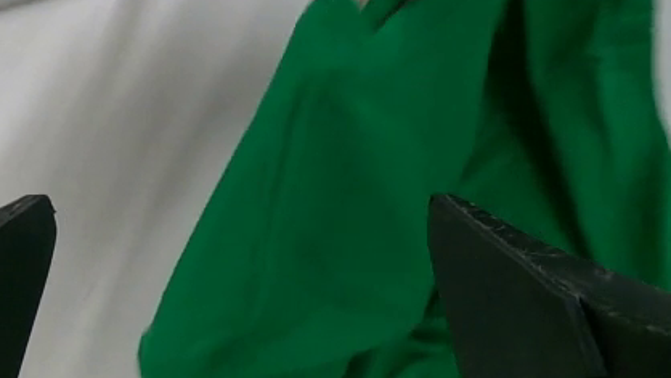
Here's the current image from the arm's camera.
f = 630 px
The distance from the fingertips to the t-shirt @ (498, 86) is 343 millimeters.
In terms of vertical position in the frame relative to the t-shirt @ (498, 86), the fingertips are further down.
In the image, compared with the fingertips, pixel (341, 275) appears lower.
